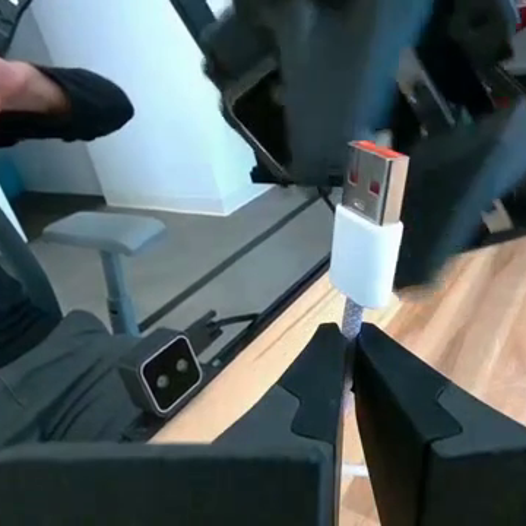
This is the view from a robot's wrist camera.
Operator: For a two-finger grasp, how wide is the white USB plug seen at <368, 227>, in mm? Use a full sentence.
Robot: The width of the white USB plug seen at <368, 227> is 13 millimeters.
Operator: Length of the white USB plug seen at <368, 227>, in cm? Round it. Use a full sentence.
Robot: From one end to the other, the white USB plug seen at <368, 227> is roughly 3 centimeters.
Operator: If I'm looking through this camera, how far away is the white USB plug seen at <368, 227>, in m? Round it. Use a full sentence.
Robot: In camera coordinates, the white USB plug seen at <368, 227> has a depth of 0.08 meters.
